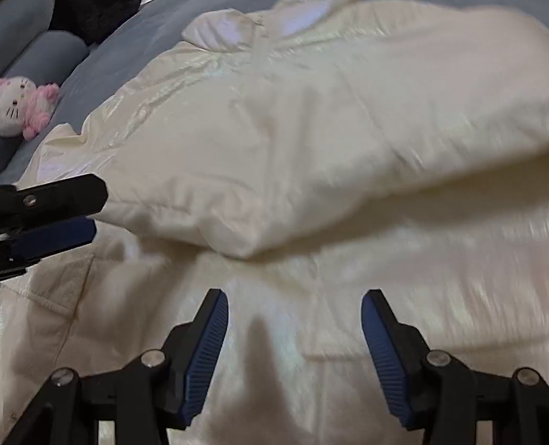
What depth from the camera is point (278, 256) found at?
0.167 metres

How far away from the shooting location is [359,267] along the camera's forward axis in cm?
14.6

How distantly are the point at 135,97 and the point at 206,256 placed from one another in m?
0.281

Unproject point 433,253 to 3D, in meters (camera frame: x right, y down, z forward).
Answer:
(0.073, 0.015, 0.135)

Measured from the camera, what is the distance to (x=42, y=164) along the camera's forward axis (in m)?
0.334

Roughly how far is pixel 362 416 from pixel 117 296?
162 mm

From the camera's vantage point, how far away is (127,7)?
0.908m

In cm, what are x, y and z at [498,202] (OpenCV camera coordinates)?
(11.3, -0.9, 13.4)

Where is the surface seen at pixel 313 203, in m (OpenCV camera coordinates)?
(0.017, -0.008, 0.141)

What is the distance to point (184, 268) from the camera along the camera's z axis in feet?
0.604

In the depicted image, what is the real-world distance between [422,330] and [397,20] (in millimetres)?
285

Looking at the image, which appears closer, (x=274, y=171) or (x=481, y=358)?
(x=481, y=358)

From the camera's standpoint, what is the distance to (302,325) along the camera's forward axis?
0.140m

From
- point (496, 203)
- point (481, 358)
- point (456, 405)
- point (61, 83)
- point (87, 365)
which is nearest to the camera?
point (456, 405)

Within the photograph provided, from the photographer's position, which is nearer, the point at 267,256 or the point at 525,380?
the point at 525,380

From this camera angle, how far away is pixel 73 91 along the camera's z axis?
66.0 centimetres

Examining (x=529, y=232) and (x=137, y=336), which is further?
(x=137, y=336)

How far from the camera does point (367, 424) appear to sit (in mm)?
104

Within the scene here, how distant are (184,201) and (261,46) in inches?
9.07

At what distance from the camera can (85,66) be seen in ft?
2.508

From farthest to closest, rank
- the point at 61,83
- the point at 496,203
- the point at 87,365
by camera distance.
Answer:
the point at 61,83, the point at 87,365, the point at 496,203

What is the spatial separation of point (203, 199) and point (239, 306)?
59mm

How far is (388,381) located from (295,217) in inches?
3.35
